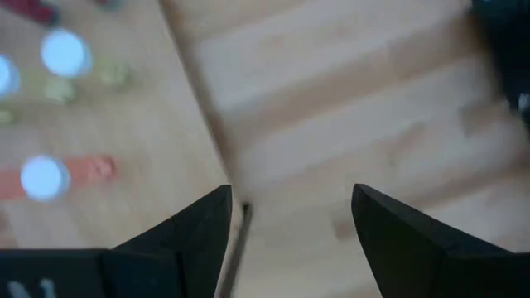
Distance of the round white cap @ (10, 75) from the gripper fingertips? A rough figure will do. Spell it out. nineteen centimetres
